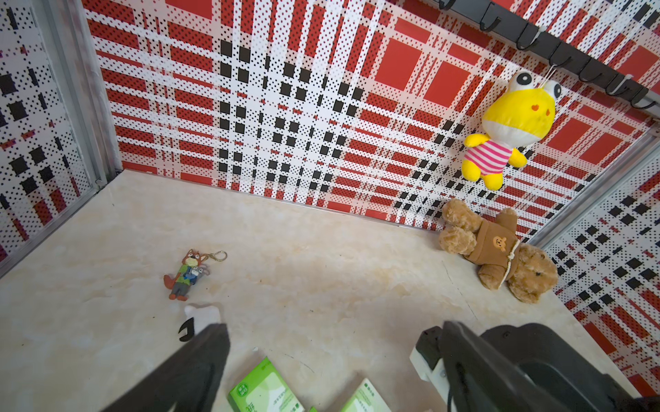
Q1. Compared with the box seen at 365,393, which side is the green packet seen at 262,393 on in the image, left or right?
a) right
b) left
A1. b) left

Q2. If the small white plush stays put, which way does the box seen at 365,393 go to reach it, right or left?
a) left
b) right
A2. a) left

Q3. Is the box seen at 365,393 to the left or right of the fox keychain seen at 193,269 in the image?
a) left
b) right
A3. b) right

Q4. On the screen, to get to the small white plush, which vertical direction does the green packet need to take?
a) down
b) up
A4. b) up

Q5. Picture-wise, does getting the small white plush to the box seen at 365,393 require moving it down or up?
a) down
b) up
A5. a) down

